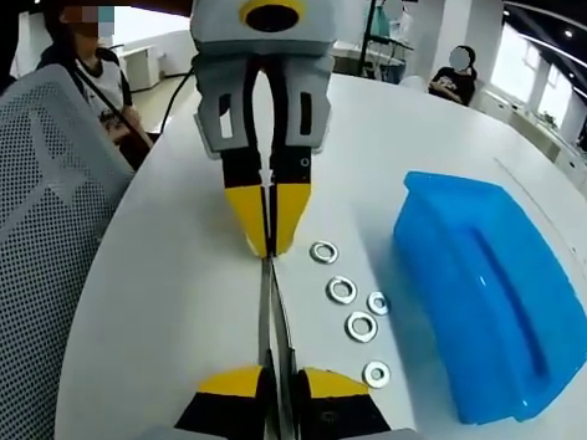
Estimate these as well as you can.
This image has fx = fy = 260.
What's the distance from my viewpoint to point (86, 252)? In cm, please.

17.7

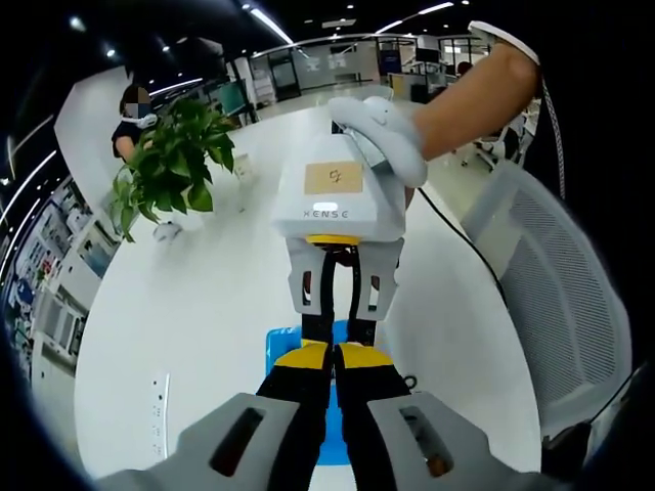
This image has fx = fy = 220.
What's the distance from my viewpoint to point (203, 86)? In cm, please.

368.3

